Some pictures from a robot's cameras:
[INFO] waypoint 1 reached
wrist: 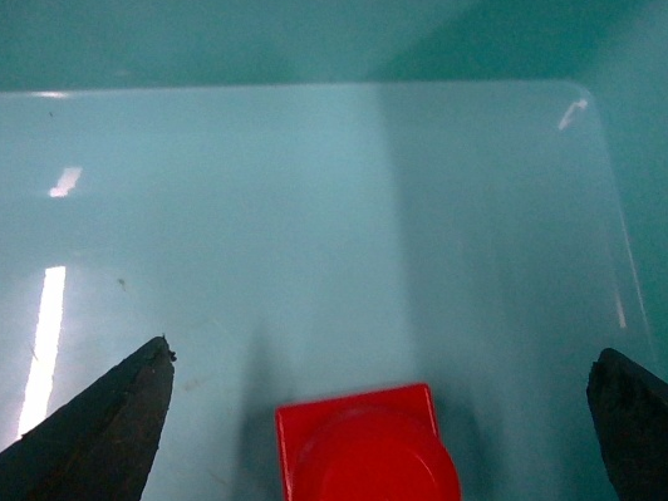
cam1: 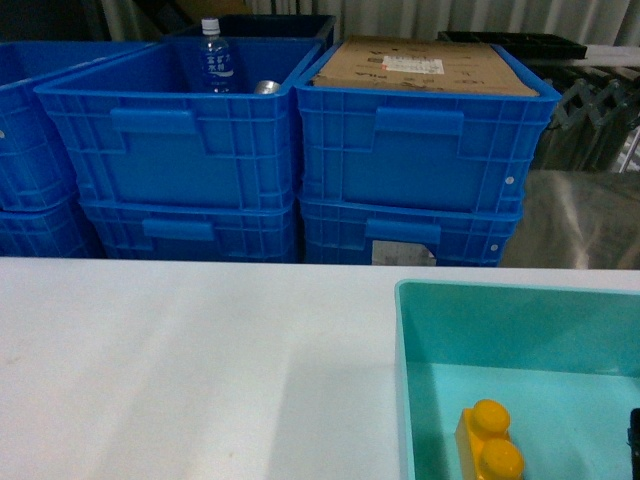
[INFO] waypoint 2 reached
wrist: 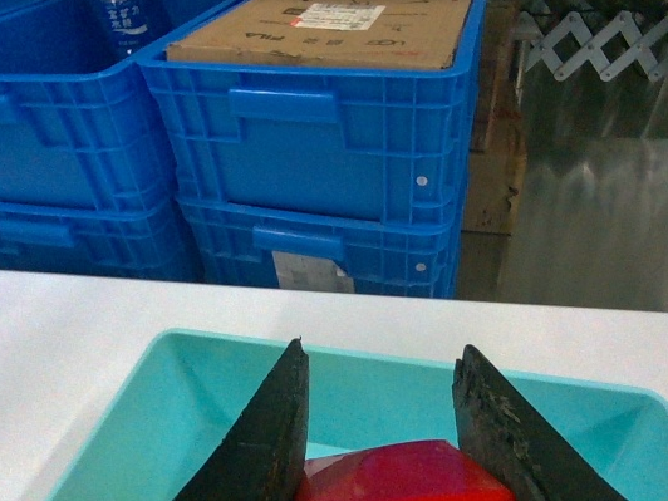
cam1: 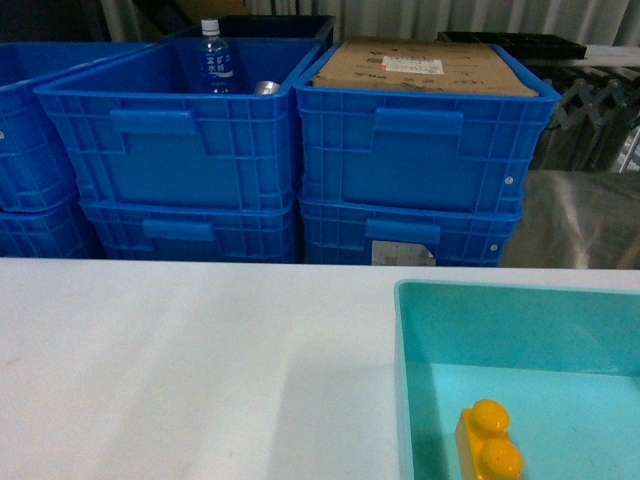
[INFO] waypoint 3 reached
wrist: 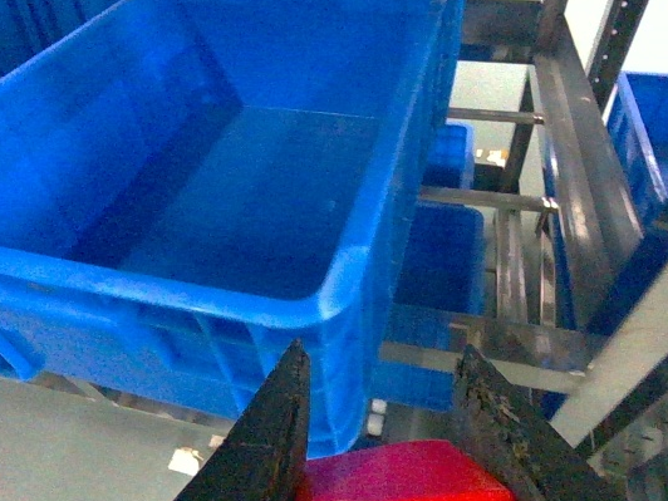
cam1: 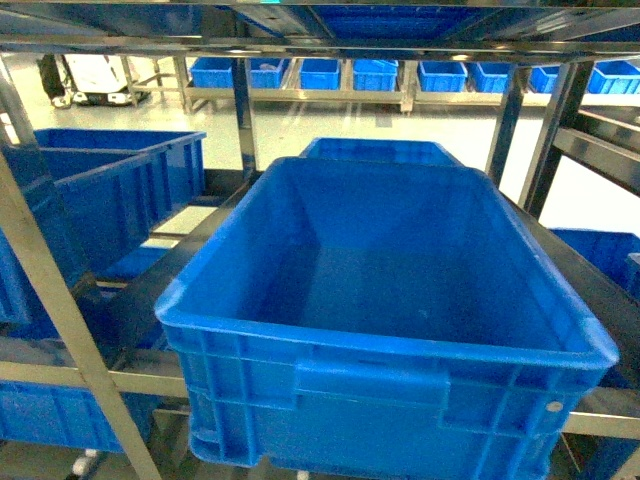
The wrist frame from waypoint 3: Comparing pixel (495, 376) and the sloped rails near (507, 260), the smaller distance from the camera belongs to pixel (495, 376).
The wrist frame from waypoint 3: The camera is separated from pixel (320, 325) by 22.3 cm.
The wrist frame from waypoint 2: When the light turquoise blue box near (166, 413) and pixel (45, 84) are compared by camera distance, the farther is pixel (45, 84).
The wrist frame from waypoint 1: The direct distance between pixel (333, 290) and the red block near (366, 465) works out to 4.9 cm.
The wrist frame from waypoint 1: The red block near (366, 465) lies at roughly 10.4 cm from the camera.
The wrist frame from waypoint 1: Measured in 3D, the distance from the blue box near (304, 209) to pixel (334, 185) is 1.2 cm.
